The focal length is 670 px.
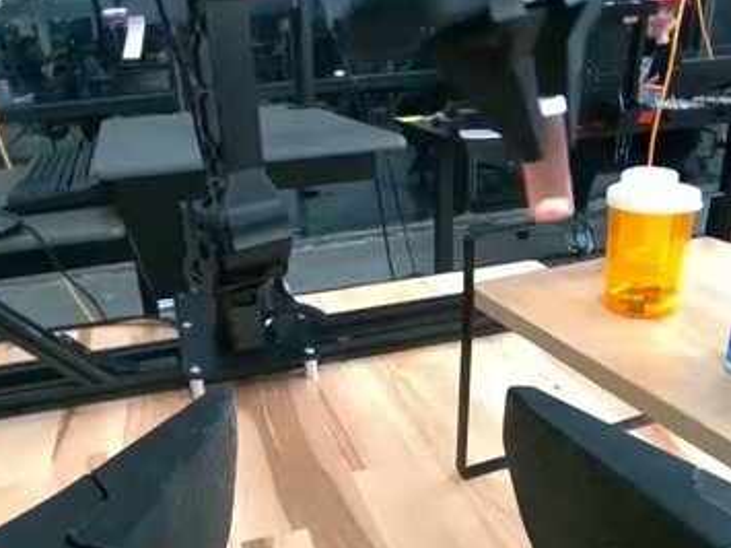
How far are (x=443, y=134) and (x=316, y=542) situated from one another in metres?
2.242

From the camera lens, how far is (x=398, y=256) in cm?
305.9

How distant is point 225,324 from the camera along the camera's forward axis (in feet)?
2.011

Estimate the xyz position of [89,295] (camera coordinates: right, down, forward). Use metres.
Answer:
(-0.391, 0.030, 0.916)

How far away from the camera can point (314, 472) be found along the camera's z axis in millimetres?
471

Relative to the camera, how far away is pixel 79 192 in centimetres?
98.8

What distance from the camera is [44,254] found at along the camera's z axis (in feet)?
2.833

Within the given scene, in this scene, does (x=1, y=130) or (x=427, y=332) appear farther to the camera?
(x=1, y=130)

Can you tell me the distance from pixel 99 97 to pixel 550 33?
3482mm

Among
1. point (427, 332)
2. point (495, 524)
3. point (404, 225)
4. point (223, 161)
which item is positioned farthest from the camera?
point (404, 225)

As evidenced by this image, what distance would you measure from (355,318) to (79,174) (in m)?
0.669

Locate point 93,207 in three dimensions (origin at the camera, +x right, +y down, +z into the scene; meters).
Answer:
(-0.415, -0.102, 0.992)

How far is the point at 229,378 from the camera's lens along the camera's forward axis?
0.590m

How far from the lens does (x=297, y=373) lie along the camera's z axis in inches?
24.05

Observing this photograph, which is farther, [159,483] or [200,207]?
[200,207]

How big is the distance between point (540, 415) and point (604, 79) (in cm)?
240.2

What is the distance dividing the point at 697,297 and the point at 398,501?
22.1 cm

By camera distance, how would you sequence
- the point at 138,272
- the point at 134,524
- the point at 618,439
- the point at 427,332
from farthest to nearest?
the point at 138,272 → the point at 427,332 → the point at 618,439 → the point at 134,524

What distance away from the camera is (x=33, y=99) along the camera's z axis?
10.866 feet

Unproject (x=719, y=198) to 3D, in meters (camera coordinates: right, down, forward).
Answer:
(1.530, -0.324, 3.011)

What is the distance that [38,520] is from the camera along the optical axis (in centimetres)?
6.1

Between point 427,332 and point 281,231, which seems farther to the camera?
point 427,332

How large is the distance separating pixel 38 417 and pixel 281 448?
22.1 centimetres
